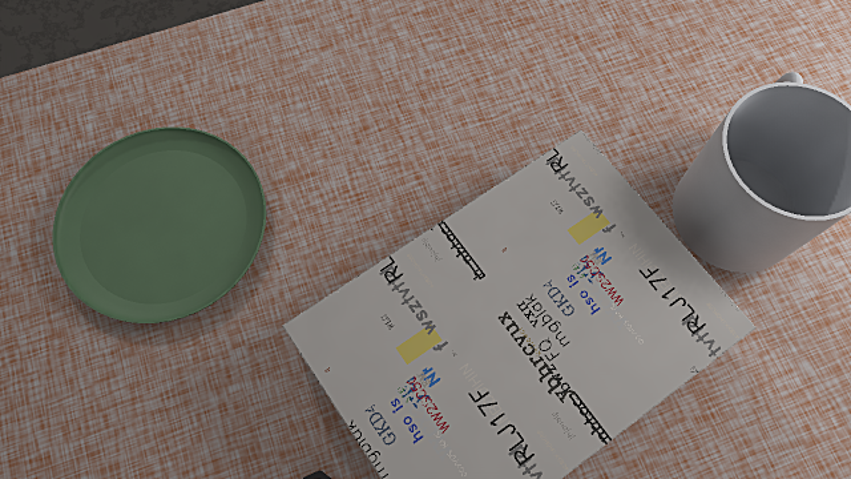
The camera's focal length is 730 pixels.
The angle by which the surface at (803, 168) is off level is 89 deg.
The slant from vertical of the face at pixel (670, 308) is 90 deg.
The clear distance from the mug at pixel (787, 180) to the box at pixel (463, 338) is 0.027 m.
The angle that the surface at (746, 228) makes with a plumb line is 1 deg.
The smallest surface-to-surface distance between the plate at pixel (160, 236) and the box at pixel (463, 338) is 0.057 m.
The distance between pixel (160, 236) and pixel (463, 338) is 0.236 m.
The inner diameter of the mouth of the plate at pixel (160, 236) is 0.148 m.
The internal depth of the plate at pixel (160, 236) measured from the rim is 0.008 m.
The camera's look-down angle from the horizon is 69 deg.
